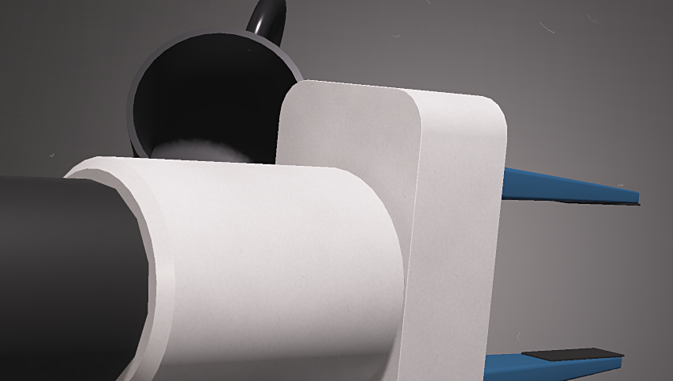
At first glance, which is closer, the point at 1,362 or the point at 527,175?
the point at 1,362

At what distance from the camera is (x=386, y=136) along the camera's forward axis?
1.409ft

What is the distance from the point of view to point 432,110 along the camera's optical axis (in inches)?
16.70

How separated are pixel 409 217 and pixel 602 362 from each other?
123 mm

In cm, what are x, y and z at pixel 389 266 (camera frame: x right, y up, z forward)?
(1.3, -1.9, 41.6)

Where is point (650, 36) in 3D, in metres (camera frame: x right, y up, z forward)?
(0.154, 0.076, 0.803)

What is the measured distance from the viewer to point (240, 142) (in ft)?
2.534

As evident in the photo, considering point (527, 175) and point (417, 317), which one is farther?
point (527, 175)

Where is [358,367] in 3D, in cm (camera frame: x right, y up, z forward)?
(0.6, -4.5, 41.9)

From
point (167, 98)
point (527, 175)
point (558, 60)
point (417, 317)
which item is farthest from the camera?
point (558, 60)

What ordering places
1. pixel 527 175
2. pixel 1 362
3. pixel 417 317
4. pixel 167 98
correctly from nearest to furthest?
pixel 1 362, pixel 417 317, pixel 527 175, pixel 167 98

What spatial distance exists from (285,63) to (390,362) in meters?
0.295

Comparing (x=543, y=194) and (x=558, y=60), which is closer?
(x=543, y=194)

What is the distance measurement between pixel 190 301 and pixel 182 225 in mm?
18

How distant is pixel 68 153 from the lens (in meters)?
0.772

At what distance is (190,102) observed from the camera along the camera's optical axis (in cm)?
76.6

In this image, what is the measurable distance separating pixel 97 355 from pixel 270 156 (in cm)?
40.5

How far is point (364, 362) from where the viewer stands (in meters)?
0.419

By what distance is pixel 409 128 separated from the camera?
1.389 ft

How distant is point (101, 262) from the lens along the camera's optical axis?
0.365 meters

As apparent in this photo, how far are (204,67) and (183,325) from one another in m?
0.373

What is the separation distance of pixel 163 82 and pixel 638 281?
237mm

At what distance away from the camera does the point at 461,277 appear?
436 mm
